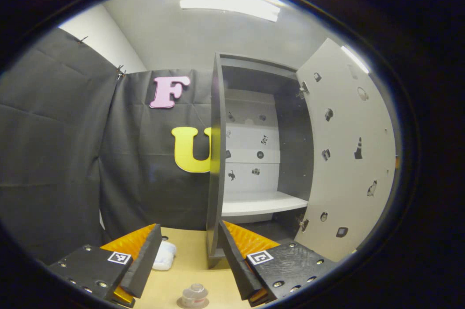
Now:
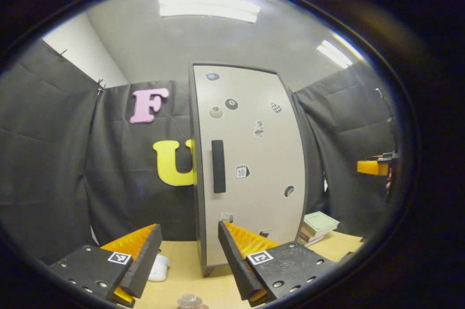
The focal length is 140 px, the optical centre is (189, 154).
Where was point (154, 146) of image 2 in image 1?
[173, 131]
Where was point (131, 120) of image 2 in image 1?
[151, 104]
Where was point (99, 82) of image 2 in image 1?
[119, 67]
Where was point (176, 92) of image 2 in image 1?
[197, 81]
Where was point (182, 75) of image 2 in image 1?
[203, 65]
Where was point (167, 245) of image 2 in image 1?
[175, 233]
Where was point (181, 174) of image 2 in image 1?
[198, 161]
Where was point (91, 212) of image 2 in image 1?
[102, 194]
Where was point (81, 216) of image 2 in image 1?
[91, 197]
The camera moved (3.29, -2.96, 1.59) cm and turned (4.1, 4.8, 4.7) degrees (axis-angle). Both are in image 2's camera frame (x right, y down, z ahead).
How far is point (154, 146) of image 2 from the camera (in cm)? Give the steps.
In image 1: (173, 131)
Lens distortion: small
Without the rotation = (173, 131) rotated by (-4.1, -4.8, -4.7) degrees = (160, 143)
Shift in x = 160 - 154 = 6 px, too small to triangulate
Depth by eye ≈ 90.7 cm
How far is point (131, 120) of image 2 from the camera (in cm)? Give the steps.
In image 1: (151, 104)
Lens distortion: too large to triangulate
Depth by eye ≈ 94.3 cm
